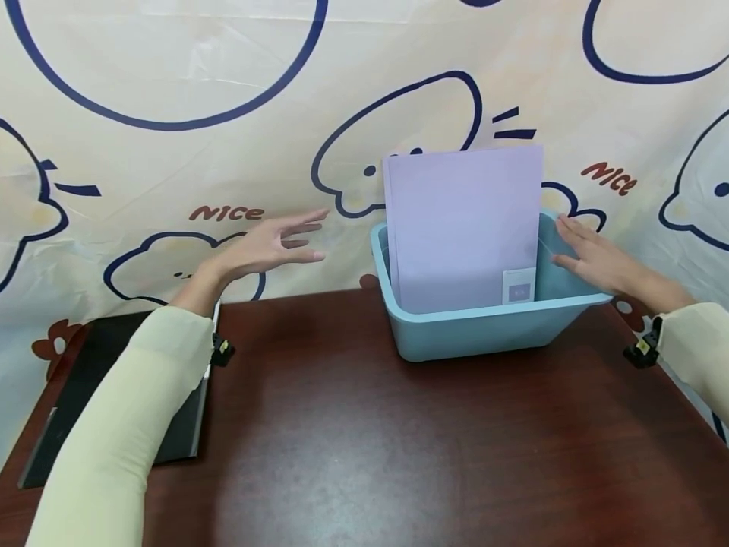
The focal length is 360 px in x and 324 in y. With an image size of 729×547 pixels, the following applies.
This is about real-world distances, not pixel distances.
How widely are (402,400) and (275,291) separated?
0.326 meters

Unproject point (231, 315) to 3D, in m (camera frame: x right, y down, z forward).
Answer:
(-0.251, 0.089, 0.684)

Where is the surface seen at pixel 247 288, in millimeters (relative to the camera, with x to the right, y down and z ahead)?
(-225, 32, 697)

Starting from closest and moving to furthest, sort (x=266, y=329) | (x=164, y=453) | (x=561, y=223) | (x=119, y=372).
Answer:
(x=119, y=372)
(x=164, y=453)
(x=561, y=223)
(x=266, y=329)

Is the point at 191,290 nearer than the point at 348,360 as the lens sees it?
Yes

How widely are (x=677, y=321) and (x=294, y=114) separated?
0.499m

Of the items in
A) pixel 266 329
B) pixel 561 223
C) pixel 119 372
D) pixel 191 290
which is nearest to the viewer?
pixel 119 372

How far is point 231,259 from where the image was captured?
0.434 metres

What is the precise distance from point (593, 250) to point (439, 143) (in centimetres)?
28.4

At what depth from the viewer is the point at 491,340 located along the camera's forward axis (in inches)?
22.12

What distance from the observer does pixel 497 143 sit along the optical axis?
22.61 inches

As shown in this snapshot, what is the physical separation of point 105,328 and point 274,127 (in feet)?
1.739

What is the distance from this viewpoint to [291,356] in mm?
612

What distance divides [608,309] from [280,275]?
614 millimetres

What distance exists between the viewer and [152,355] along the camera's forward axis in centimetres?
35.7

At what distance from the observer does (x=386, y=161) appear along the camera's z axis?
22.60 inches

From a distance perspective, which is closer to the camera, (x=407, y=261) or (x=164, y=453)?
(x=164, y=453)

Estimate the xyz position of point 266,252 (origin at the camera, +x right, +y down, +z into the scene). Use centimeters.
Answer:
(-12.0, -2.8, 44.5)

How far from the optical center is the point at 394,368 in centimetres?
59.9

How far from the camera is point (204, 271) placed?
1.385 ft

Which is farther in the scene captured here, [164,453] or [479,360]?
[479,360]

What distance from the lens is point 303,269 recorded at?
0.689 metres

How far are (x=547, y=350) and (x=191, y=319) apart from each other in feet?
1.815
